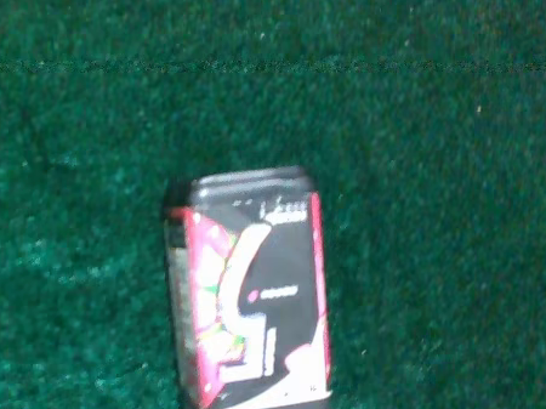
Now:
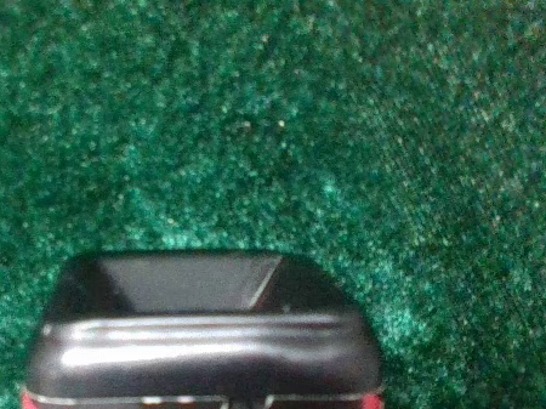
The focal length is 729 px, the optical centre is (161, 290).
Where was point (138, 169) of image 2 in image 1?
[234, 144]
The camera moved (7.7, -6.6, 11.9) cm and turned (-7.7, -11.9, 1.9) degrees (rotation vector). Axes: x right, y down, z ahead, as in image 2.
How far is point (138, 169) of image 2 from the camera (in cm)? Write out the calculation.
In image 1: (234, 144)
Lens distortion: small
With the camera's turn undone = (234, 144) rotated by (7.7, 11.9, -1.9) degrees = (392, 24)
Parallax in x = 392 - 138 = 254 px
Pixels from centre = 392 - 161 = 231 px
Depth = (focal length * move right - pixels from centre * move ahead) / parallax = (729 * 7.7 - 231 * 11.9) / 254 = (5613.3 - 2748.9) / 254 = 2864.4 / 254 = 11.3 cm
